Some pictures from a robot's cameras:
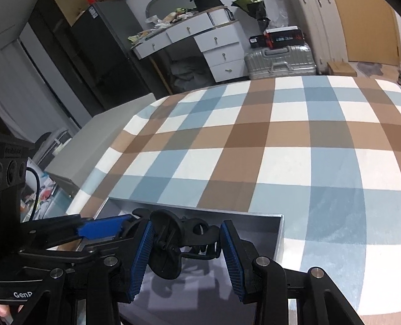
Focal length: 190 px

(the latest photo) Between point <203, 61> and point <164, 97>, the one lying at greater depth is point <203, 61>.
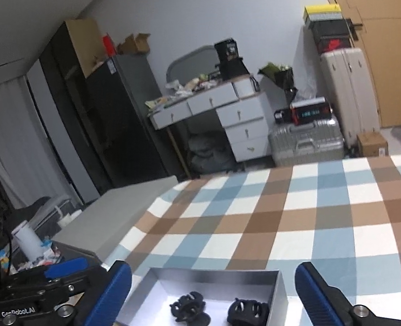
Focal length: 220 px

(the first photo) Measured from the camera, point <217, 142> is 29.7 cm away.
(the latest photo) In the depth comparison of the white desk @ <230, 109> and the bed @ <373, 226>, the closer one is the bed.
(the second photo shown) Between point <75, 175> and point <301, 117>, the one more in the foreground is point <301, 117>.
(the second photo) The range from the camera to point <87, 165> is 267.9 cm.
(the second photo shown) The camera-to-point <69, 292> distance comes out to 13.3 cm.
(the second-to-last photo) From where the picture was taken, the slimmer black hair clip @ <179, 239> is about 10.8 cm away.
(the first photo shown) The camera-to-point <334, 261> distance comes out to 11.3 cm.
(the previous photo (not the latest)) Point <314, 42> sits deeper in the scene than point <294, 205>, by 77.3 cm.
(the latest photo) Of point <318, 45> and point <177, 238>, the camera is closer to point <177, 238>.
